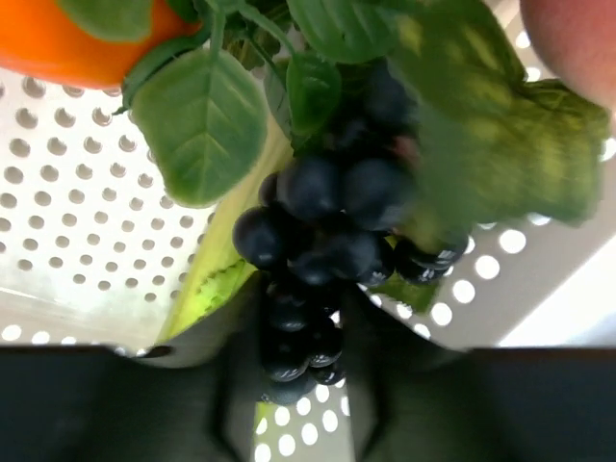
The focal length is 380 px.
distance from camera to the point at (60, 263): 0.16 m
farther from camera (the point at (45, 166) vs the point at (432, 97)): The point at (45, 166)
the point at (461, 115) distance from viewpoint: 0.08 m
camera range to the point at (554, 25): 0.07 m
